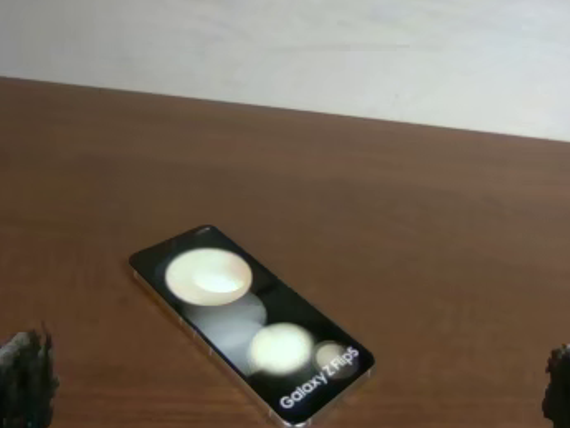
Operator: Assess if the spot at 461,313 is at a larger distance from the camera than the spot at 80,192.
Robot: No.
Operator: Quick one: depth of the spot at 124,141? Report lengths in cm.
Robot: Approximately 51.4cm.
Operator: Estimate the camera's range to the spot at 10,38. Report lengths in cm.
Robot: Approximately 57.9cm.
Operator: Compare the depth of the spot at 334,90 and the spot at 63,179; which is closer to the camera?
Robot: The spot at 63,179.
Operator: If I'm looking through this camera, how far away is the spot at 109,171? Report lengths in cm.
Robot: Approximately 46.9cm.
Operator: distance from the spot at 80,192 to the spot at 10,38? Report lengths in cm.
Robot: Approximately 25.7cm.
